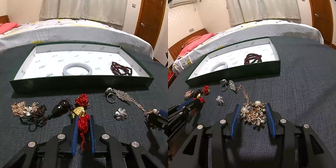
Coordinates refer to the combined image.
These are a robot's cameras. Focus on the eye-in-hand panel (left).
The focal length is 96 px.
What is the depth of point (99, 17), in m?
1.358
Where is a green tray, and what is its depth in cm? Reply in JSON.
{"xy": [81, 86], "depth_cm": 17.6}
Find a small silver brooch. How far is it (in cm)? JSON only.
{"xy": [121, 115], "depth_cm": 14.4}
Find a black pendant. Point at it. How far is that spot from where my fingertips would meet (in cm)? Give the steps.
Where the fingertips would meet: at (83, 119), depth ≈ 13.1 cm
Black pendant: at (61, 108), depth ≈ 13.9 cm
Forward = object depth - fingertip depth = 13.9 - 13.1 = 0.8 cm
Right of the fingertips ≈ -3.3 cm
Down from the fingertips ≈ -1.4 cm
Distance = √(forward² + right² + down²) = √(0.8² + (-3.3)² + (-1.4)²) = 3.7 cm
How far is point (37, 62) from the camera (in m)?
0.246
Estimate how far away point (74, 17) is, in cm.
134.6
